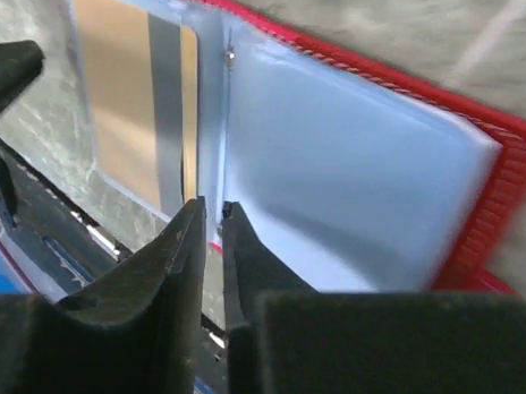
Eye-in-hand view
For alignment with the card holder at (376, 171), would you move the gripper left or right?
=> right
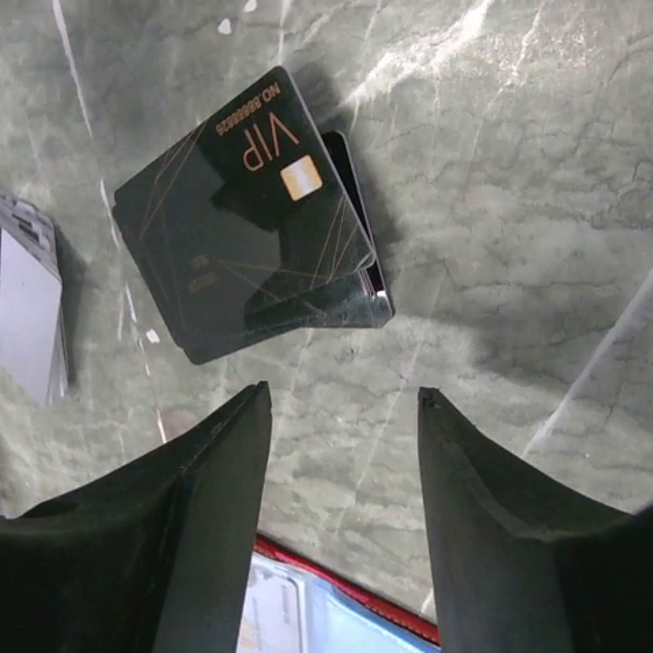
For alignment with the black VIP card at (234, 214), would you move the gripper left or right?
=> left
